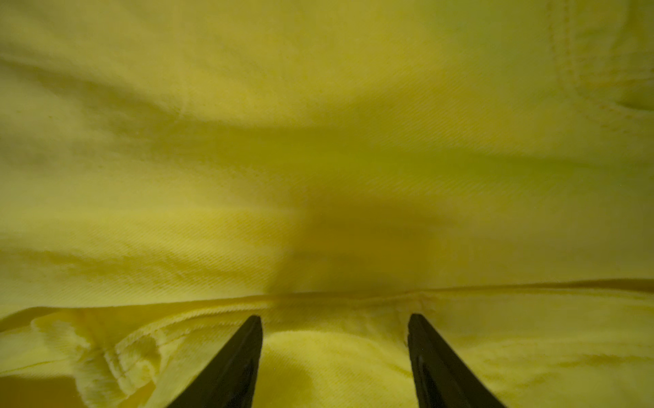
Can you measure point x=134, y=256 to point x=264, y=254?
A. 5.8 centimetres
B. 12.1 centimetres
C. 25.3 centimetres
A

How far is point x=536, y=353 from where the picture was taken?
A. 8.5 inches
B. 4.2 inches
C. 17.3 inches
B

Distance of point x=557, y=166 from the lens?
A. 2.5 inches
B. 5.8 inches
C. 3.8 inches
C

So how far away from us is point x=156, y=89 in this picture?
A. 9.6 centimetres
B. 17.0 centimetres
A

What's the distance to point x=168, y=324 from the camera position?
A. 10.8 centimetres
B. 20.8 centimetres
A

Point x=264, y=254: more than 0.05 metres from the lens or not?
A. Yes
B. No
A

